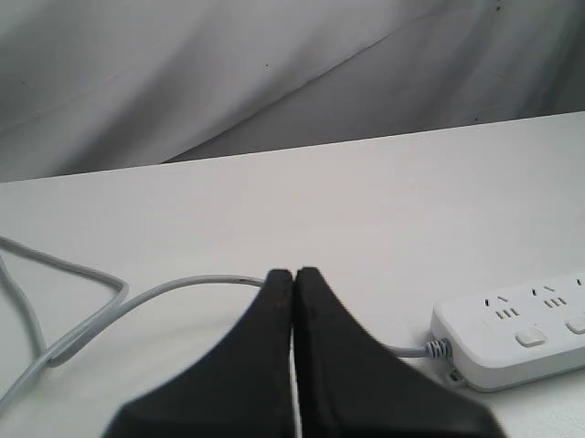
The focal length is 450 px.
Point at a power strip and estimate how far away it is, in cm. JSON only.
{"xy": [513, 337], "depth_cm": 31.7}
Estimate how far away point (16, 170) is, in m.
0.83
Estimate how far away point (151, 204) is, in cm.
55.8
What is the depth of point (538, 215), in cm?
50.5
